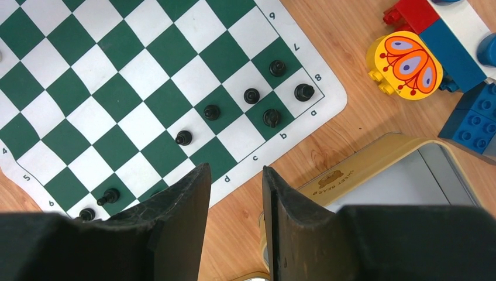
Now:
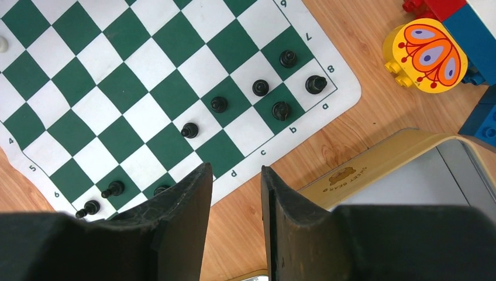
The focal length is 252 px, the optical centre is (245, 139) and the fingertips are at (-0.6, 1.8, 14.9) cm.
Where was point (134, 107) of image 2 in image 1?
[128, 116]
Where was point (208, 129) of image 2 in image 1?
[202, 136]
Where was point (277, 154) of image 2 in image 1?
[269, 159]
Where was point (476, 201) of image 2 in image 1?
[456, 201]
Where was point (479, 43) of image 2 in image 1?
[452, 54]
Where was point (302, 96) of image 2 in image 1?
[291, 104]
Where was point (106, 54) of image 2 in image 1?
[101, 64]
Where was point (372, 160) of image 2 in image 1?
[359, 163]
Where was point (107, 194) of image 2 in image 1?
[102, 202]
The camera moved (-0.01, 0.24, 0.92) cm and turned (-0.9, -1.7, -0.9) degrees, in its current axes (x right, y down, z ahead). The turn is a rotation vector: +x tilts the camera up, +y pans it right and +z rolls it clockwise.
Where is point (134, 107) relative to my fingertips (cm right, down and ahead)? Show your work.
Match in image 1: (128, 116)
Lens distortion: small
Without the rotation = (128, 116) rotated by (0.9, 1.7, 0.9) degrees = (137, 111)
Shift in y = 111 - 107 = 4 px, too small to triangulate
Estimated depth ≈ 25.3 cm
Right of the camera ≈ -11.3 cm
Down from the camera ≈ -3.2 cm
From the fingertips = (right, down, depth) - fingertips = (-11.3, -3.2, 25.3) - (-0.6, 1.8, 14.9) = (-10.7, -5.0, 10.4) cm
Between the fingers? no
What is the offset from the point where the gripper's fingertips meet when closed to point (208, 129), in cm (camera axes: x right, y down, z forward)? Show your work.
Match in image 1: (202, 136)
Lens distortion: small
Without the rotation = (202, 136) rotated by (0.9, 1.7, 0.9) degrees = (210, 131)
Shift in x = 210 - 208 = 2 px, too small to triangulate
Estimated depth ≈ 25.1 cm
Right of the camera = (x - centre x) * depth / focal length = (208 - 245) * 25.1 / 252 = -3.7 cm
Down from the camera = (y - centre y) * depth / focal length = (129 - 139) * 25.1 / 252 = -1.0 cm
From the fingertips = (right, down, depth) - fingertips = (-3.7, -1.0, 25.1) - (-0.6, 1.8, 14.9) = (-3.1, -2.8, 10.2) cm
Between the fingers? no
